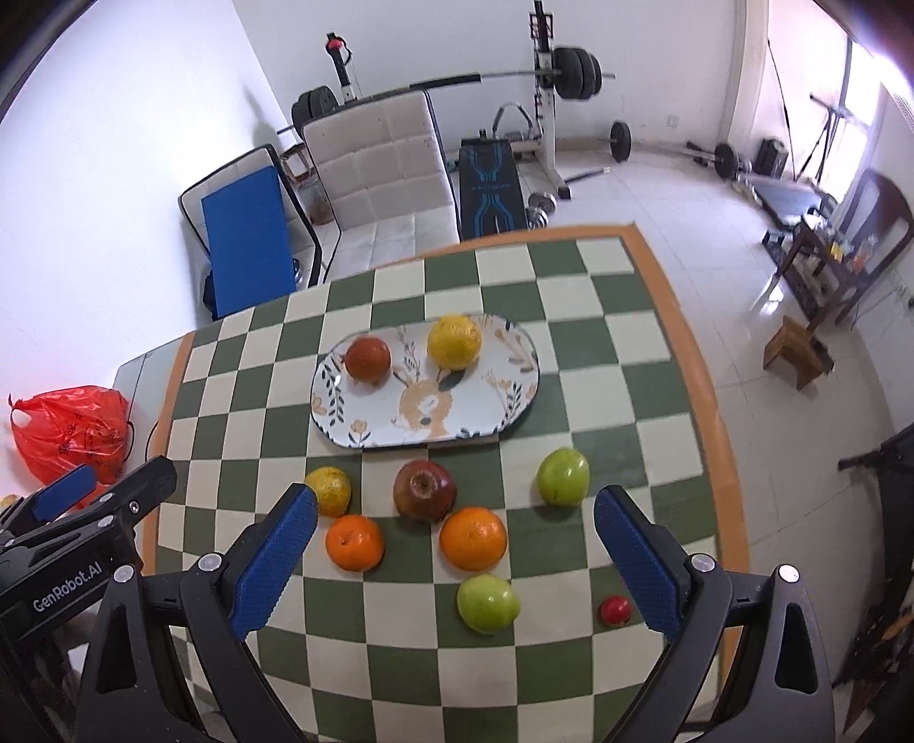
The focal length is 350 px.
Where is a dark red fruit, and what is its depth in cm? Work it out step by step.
Position in the image: (368, 359)
Edges: (362, 383), (372, 336)
Apparent span = √((372 − 362)² + (383 − 336)²) = 48 px
Physical span ≈ 5.7 cm
Depth = focal length × physical span / apparent span = 350 × 5.7 / 48 = 41.6 cm
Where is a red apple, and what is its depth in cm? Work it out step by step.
Position in the image: (425, 491)
Edges: (394, 479), (453, 502)
Apparent span = √((453 − 394)² + (502 − 479)²) = 63 px
Physical span ≈ 6.1 cm
Depth = focal length × physical span / apparent span = 350 × 6.1 / 63 = 33.9 cm
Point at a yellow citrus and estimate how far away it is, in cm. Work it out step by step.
Position in the image: (455, 342)
Edges: (454, 314), (454, 372)
Apparent span = 372 − 314 = 58 px
Physical span ≈ 6.6 cm
Depth = focal length × physical span / apparent span = 350 × 6.6 / 58 = 39.8 cm
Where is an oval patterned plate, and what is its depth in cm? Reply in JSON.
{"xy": [502, 400], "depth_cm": 39.7}
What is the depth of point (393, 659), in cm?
29.4
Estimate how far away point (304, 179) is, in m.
1.646
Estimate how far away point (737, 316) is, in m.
1.177
